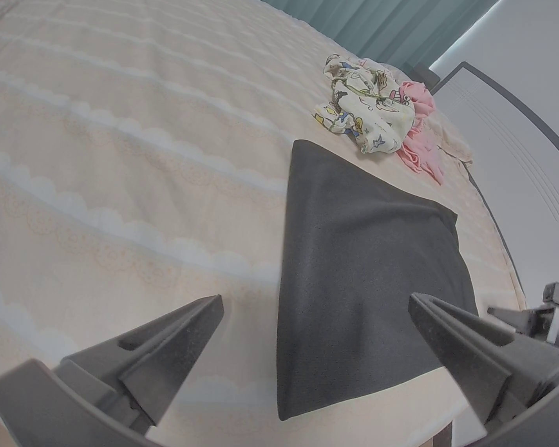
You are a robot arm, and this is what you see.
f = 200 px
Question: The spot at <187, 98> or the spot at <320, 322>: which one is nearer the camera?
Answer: spot at <320, 322>

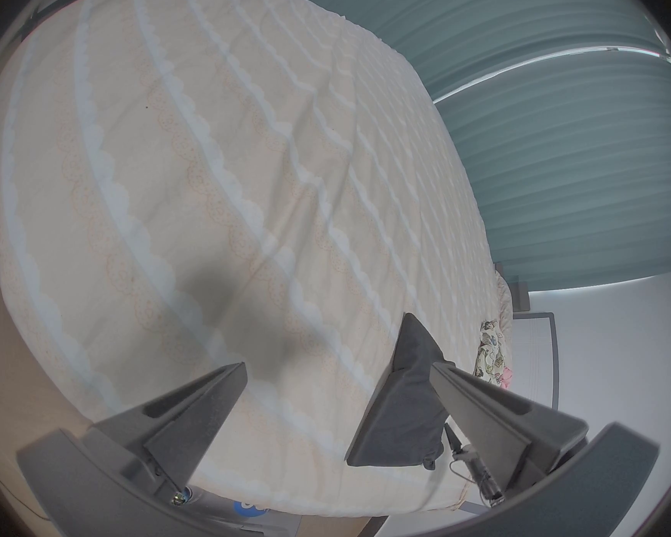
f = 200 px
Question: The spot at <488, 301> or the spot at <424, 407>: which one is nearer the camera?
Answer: spot at <424, 407>

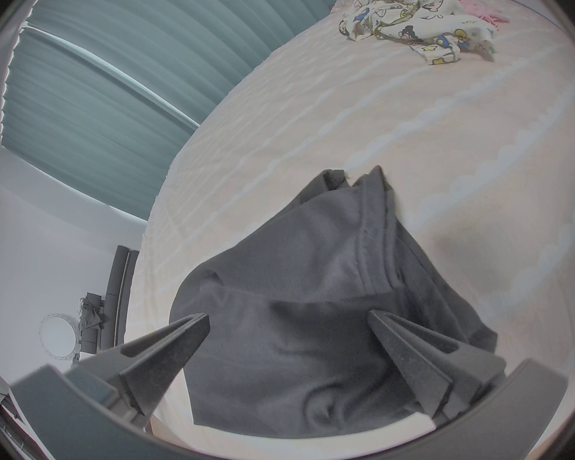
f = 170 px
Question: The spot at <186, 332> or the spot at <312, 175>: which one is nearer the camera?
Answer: spot at <186, 332>

